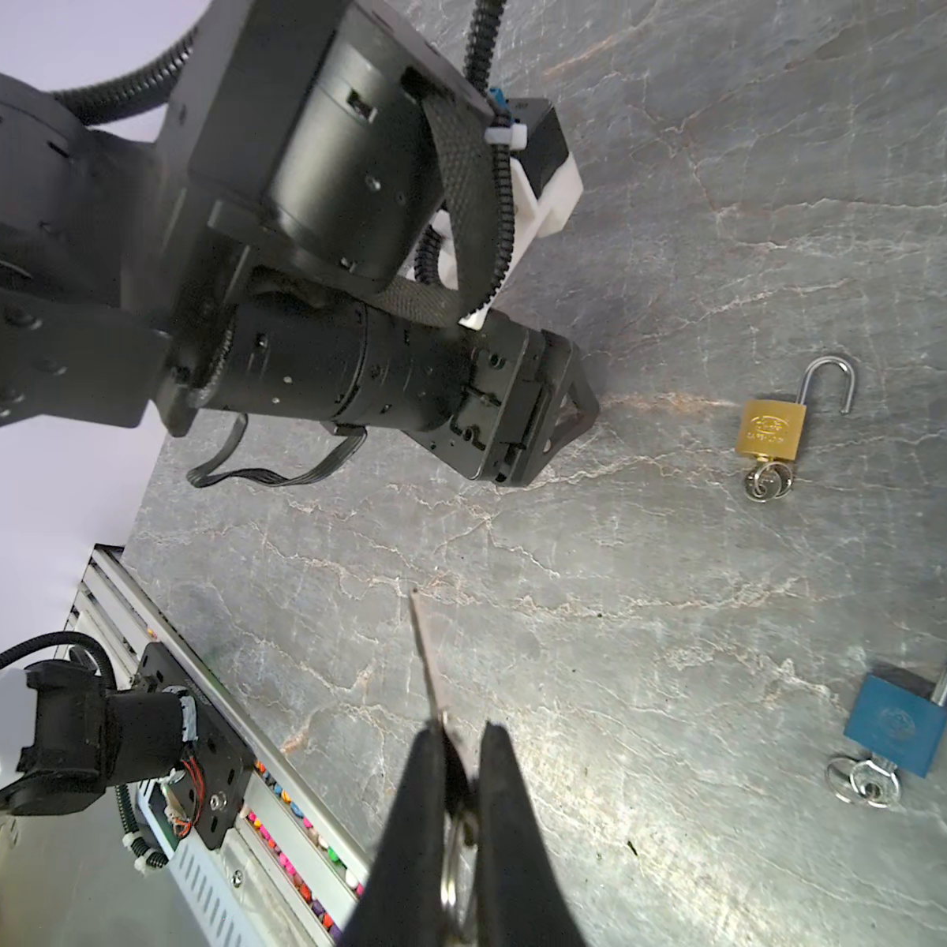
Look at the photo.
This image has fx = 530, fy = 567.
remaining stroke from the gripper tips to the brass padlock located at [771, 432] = 6in
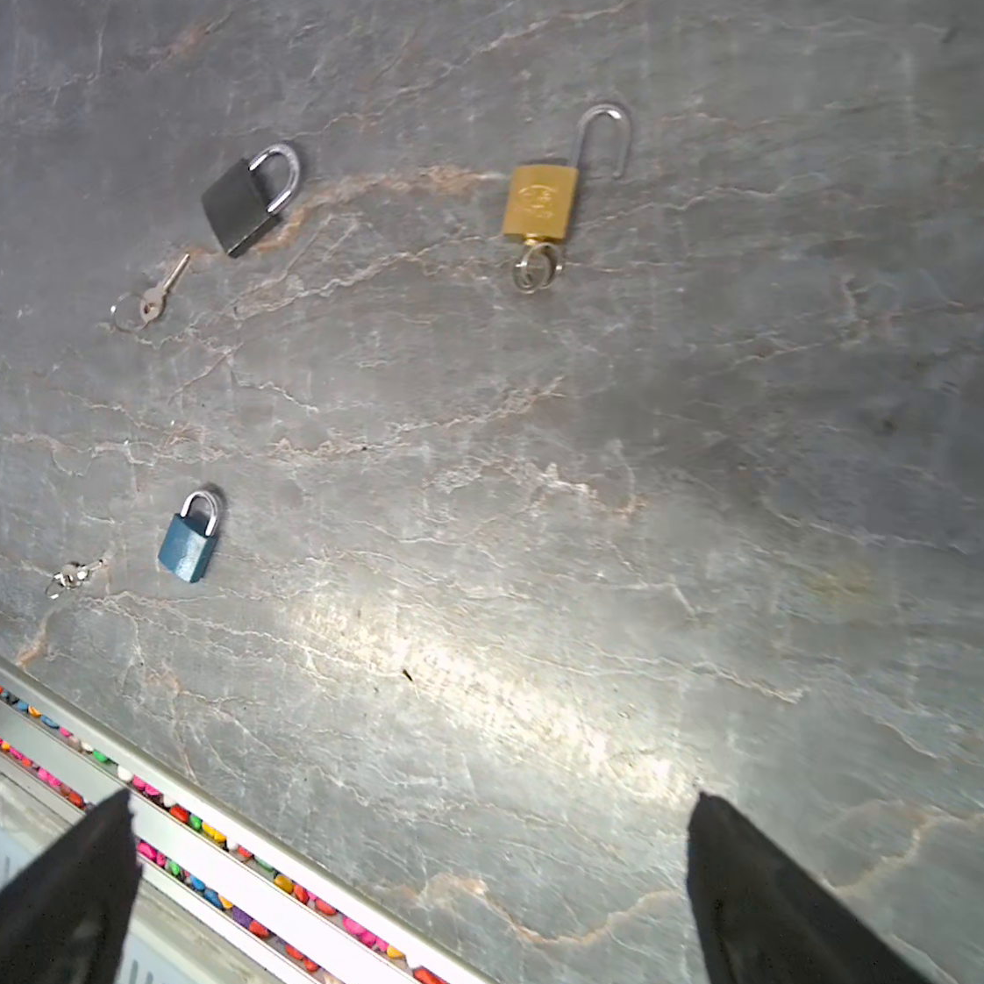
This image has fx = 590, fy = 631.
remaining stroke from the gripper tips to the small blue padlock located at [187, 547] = 7in
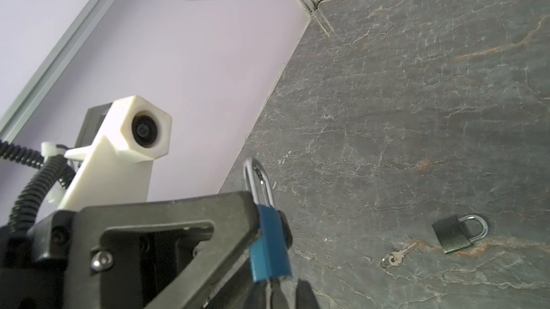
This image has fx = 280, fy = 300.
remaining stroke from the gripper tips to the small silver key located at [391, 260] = 7in
